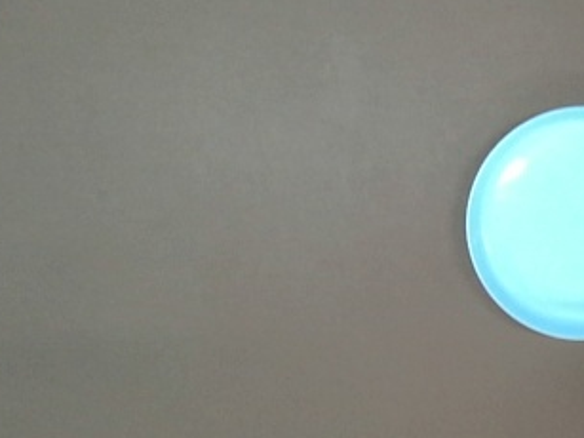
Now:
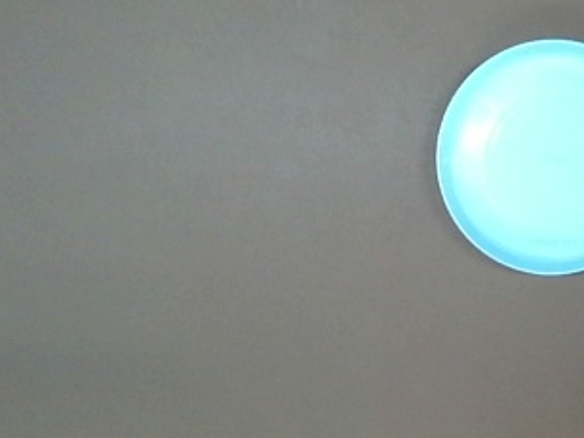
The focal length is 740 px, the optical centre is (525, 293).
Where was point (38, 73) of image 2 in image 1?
[69, 138]
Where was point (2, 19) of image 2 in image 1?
[34, 86]
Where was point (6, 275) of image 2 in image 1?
[36, 336]
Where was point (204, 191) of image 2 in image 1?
[234, 254]
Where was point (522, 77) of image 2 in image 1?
[551, 142]
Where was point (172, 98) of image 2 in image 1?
[202, 162]
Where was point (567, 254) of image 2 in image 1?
out of view
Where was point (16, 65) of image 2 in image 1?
[47, 130]
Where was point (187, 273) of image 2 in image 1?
[216, 334]
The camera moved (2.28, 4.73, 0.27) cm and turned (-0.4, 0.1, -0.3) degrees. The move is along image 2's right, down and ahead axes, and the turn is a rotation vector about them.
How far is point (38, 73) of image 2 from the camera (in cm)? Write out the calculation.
Same point in image 1: (69, 138)
Lens distortion: small
With the camera's turn undone = (69, 138) rotated by (0.4, -0.1, 0.3) degrees = (67, 130)
Shift in y = 130 - 73 = 57 px
Pixels from centre = 130 - 293 = -163 px
Depth = (focal length * move down - pixels from centre * move ahead) / shift = (740 * 4.73 - (-163) * 0.27) / 57 = (3500.2 - (-44.01)) / 57 = 3544.21 / 57 = 62.2 cm
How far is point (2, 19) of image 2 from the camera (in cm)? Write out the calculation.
Same point in image 1: (34, 86)
Lens distortion: too large to triangulate
Depth by eye ≈ 61.4 cm
